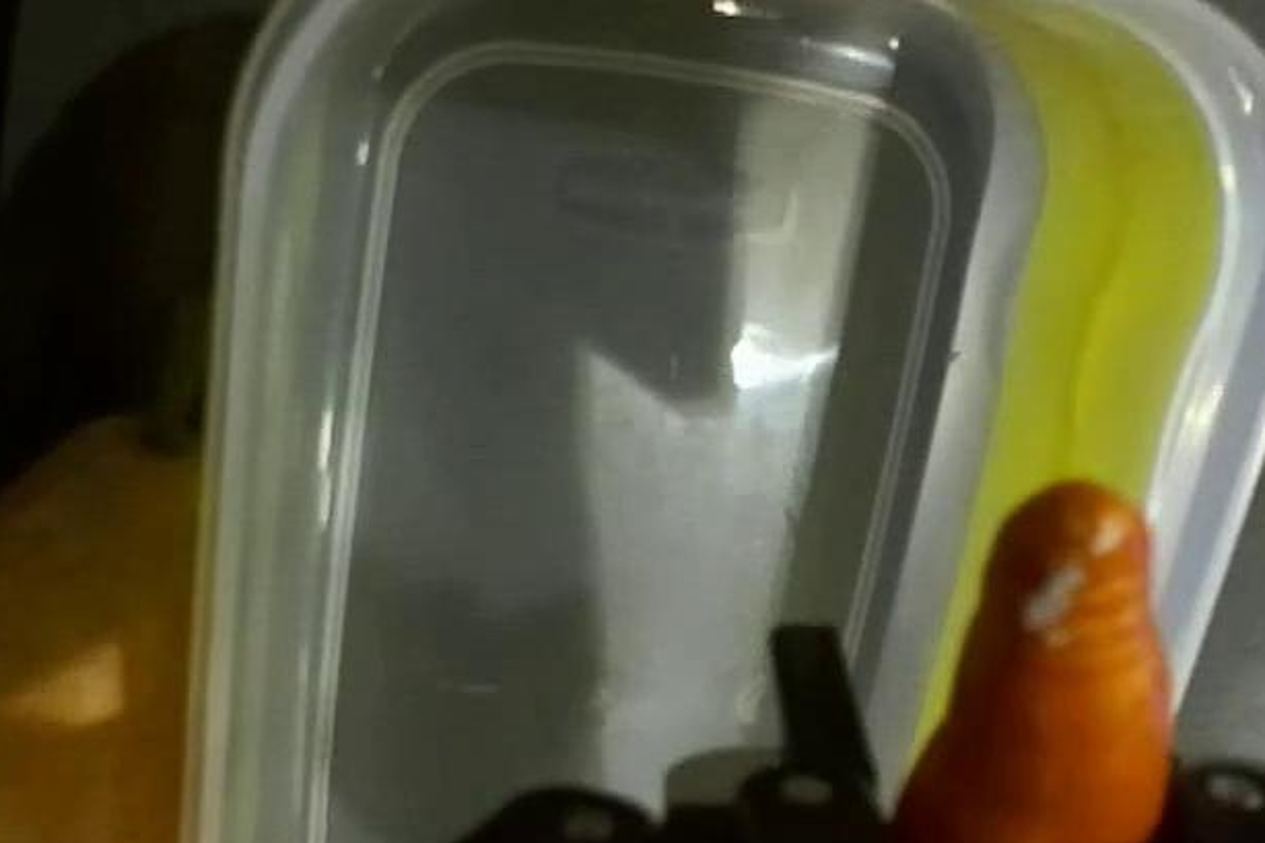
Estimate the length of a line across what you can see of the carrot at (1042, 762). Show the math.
True size ≈ 2.0 cm
Edges: (939, 728), (1163, 803)
Apparent size = sqrt((1163 - 939)^2 + (803 - 728)^2) = 236 px
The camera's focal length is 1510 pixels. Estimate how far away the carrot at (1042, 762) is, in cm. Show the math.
Distance = focal length * true size / apparent size = 1510 * 2.0 / 236 = 12.8 cm
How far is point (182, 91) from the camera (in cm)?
19.9
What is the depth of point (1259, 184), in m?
0.164
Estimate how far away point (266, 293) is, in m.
0.154
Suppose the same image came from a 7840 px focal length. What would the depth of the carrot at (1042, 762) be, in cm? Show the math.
Distance = focal length * true size / apparent size = 7840 * 2.0 / 236 = 66.4 cm
